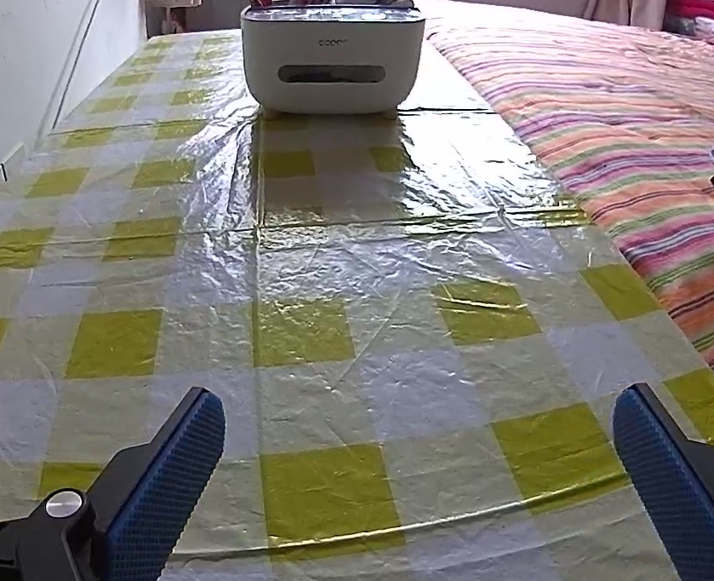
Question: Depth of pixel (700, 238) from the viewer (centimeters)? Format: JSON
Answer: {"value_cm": 38.8}

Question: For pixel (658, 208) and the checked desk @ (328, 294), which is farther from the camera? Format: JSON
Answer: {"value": "pixel (658, 208)"}

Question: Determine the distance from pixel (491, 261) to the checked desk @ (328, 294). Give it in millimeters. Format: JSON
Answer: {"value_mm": 119}

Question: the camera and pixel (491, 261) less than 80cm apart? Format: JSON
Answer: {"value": true}

